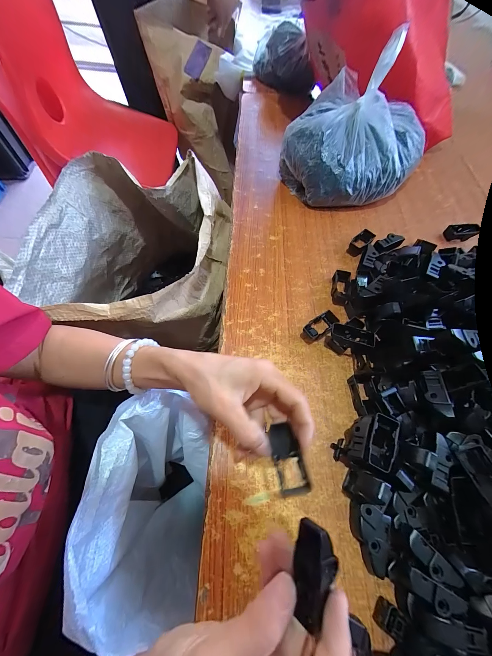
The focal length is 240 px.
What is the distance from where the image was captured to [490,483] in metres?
0.217

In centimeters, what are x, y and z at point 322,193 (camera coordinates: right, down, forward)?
(12.7, -22.2, 39.9)

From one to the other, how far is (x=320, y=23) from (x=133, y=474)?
2.398ft

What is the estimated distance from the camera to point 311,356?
0.310 metres

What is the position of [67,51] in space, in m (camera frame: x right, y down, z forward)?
(-0.504, -0.781, 0.679)

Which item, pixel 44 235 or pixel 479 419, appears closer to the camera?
pixel 479 419

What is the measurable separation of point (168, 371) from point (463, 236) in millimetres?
510

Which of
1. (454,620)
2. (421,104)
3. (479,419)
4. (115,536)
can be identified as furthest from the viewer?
(421,104)

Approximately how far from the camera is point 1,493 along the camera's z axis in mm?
174

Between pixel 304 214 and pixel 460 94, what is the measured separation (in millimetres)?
729

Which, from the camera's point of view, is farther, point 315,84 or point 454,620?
point 315,84

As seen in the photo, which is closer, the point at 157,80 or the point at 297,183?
the point at 297,183

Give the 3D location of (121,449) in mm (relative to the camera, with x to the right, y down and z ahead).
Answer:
(-146, 143, 283)

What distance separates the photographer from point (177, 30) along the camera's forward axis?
674 millimetres

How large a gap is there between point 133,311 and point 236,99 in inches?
31.56

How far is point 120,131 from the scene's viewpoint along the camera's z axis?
85.0 cm

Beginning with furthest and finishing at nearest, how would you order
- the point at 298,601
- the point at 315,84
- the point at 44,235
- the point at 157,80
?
the point at 157,80 → the point at 315,84 → the point at 44,235 → the point at 298,601

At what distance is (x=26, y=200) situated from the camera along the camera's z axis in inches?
50.00

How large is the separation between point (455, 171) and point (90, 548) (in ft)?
2.694

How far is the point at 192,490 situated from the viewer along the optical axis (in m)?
0.455

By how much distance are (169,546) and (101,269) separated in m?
0.481

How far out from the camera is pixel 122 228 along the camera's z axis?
48.2 centimetres

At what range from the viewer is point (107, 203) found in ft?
1.444
